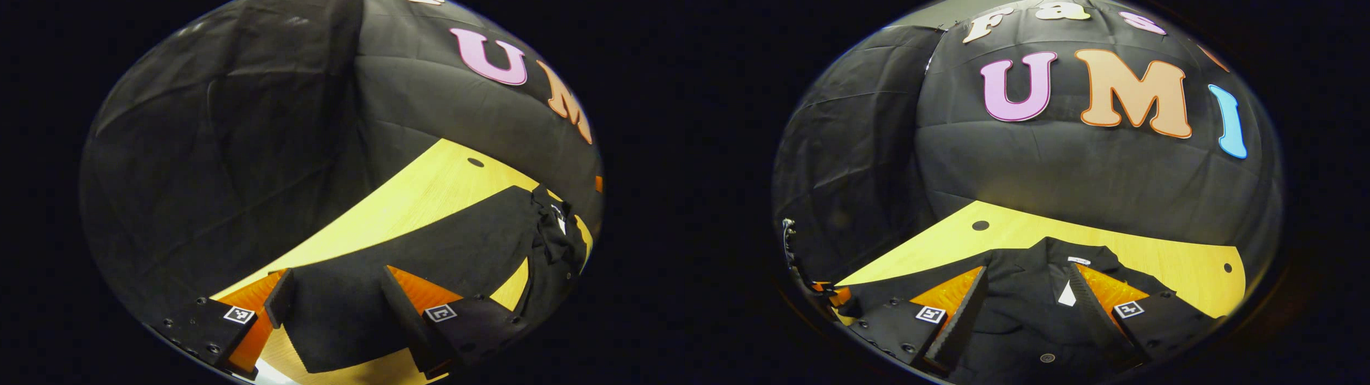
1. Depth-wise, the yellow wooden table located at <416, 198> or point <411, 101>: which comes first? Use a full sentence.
Of the yellow wooden table located at <416, 198> and point <411, 101>, nearest the camera position is the yellow wooden table located at <416, 198>.
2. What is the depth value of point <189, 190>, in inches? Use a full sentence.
Point <189, 190> sits 9.9 inches from the camera.
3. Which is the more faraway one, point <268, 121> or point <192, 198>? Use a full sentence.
Out of point <268, 121> and point <192, 198>, the one further from the camera is point <268, 121>.
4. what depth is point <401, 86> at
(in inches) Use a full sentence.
In camera coordinates, point <401, 86> has a depth of 20.7 inches.
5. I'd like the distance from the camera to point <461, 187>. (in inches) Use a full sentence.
Point <461, 187> sits 10.6 inches from the camera.
